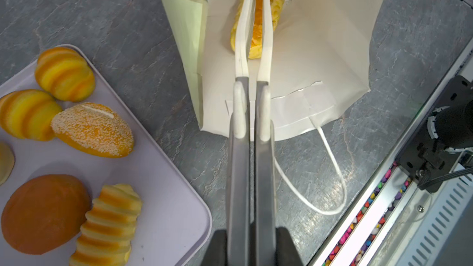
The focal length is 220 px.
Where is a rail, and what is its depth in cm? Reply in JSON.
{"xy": [362, 230], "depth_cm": 32.7}
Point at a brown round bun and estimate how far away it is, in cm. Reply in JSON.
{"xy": [44, 213], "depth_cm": 27.2}
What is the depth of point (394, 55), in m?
0.396
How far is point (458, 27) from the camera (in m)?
0.415
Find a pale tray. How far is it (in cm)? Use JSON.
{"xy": [167, 196], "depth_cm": 32.3}
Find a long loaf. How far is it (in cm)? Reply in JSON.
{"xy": [103, 247], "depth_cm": 27.0}
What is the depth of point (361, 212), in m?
0.335
